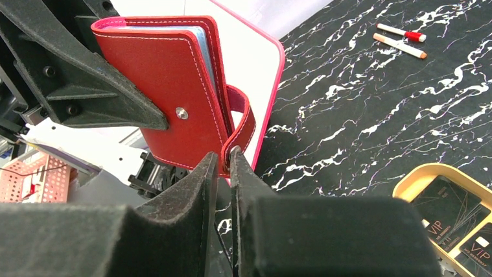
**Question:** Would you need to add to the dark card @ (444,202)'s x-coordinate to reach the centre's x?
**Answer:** no

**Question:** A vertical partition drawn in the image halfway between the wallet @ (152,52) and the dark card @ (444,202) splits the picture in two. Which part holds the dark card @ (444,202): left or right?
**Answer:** right

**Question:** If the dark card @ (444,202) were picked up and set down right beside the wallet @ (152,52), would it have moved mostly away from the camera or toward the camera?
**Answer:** toward the camera

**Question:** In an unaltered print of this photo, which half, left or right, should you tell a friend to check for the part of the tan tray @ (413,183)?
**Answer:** right

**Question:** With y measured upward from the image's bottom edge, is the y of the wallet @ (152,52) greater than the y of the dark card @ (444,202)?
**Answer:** yes

